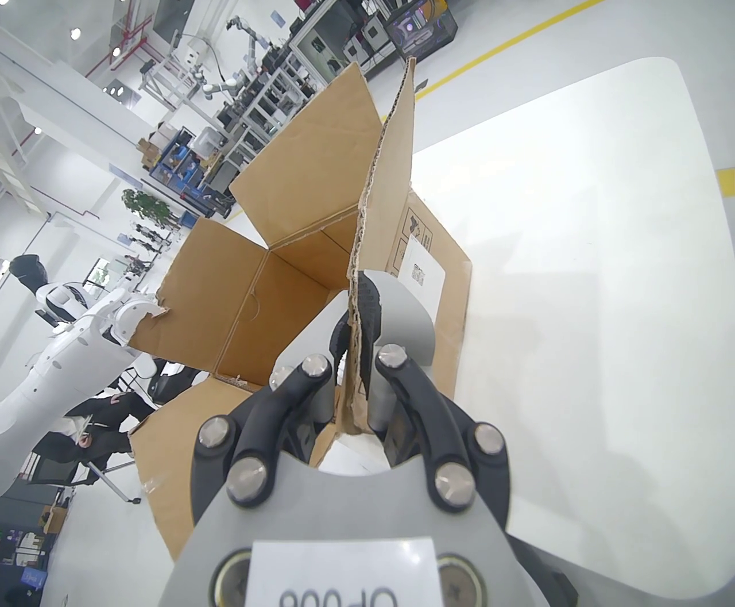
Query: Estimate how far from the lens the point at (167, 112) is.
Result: I'd say 503 cm.
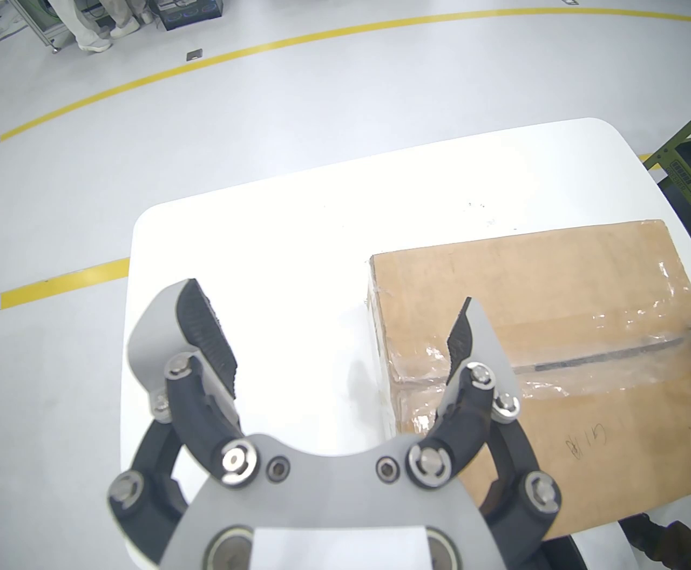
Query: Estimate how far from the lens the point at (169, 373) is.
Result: I'd say 7 cm.
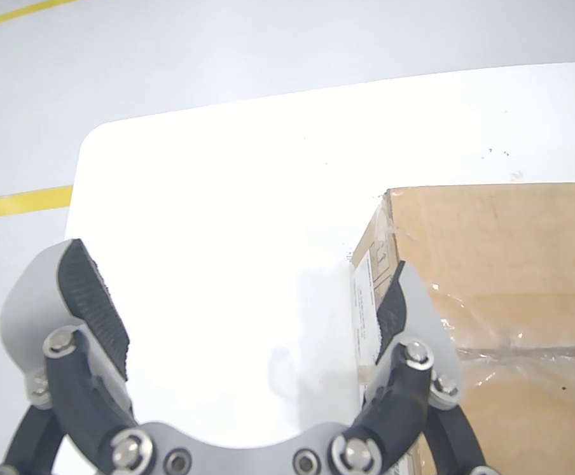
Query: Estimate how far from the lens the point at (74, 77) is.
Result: I'd say 139 cm.
